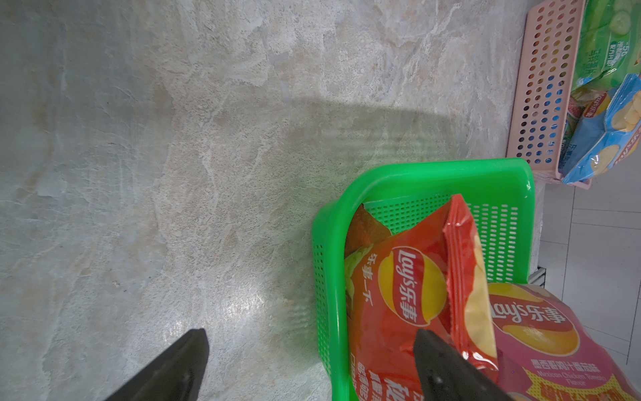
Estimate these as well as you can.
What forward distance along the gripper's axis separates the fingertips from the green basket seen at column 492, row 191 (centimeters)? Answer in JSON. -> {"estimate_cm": 26.9}
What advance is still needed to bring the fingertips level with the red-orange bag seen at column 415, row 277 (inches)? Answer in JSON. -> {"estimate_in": 1.4}
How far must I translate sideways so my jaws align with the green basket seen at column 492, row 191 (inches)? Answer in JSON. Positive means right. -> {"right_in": 11.4}
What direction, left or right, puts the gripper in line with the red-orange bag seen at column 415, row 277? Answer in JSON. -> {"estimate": "right"}
